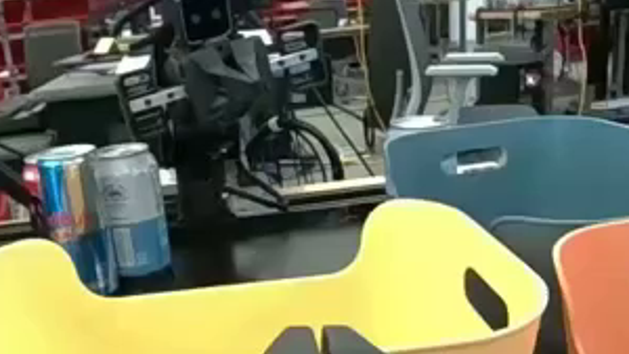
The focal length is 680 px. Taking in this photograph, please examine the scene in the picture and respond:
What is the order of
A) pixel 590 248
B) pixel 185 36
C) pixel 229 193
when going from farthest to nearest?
pixel 229 193, pixel 185 36, pixel 590 248

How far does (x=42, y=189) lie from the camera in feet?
1.906

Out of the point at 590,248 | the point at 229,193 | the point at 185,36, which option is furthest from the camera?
the point at 229,193

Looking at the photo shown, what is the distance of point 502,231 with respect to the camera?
380 mm

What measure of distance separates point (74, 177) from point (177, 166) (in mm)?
193

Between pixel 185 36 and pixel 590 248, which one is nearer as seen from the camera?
pixel 590 248

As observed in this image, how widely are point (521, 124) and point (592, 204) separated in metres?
0.092

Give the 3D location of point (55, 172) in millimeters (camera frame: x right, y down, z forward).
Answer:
(-220, -4, 566)

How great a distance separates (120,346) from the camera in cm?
43.0

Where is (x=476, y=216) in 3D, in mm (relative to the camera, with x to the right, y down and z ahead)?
(145, 37, 636)

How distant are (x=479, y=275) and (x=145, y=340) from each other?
0.214 meters

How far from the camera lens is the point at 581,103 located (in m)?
4.800

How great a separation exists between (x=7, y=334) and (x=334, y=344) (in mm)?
329

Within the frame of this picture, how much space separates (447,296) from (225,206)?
0.429 m

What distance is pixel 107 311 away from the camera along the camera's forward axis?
425 mm

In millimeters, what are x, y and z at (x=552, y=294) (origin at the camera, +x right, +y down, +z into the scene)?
(124, 62, 368)

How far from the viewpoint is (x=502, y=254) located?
327 millimetres

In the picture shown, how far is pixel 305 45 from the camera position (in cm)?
63.0

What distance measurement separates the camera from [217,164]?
76.1 centimetres

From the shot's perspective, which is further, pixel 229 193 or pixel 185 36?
pixel 229 193

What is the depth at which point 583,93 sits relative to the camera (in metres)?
4.792

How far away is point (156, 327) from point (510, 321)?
22.5cm
